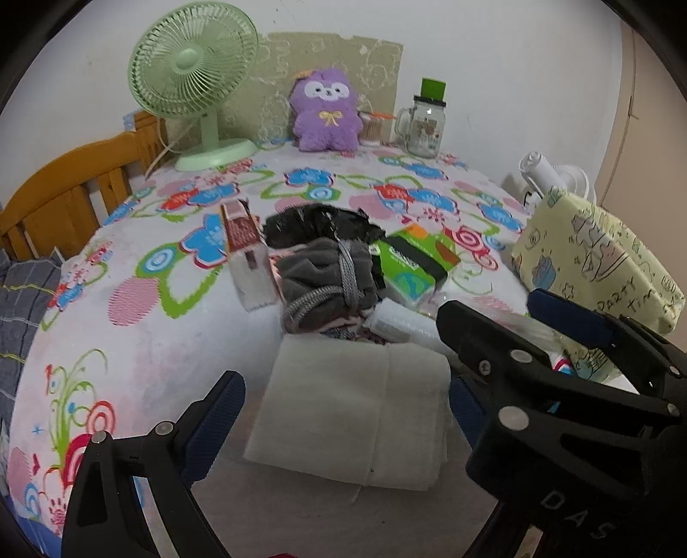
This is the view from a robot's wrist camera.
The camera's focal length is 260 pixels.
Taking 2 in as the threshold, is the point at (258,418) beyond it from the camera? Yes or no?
Yes.

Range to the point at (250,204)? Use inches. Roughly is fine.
Around 11 in.

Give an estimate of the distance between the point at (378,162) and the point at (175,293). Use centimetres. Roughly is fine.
Around 40 cm.

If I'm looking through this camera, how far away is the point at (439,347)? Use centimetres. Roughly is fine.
Around 14 cm.

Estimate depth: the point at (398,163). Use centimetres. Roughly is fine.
Around 44 cm.

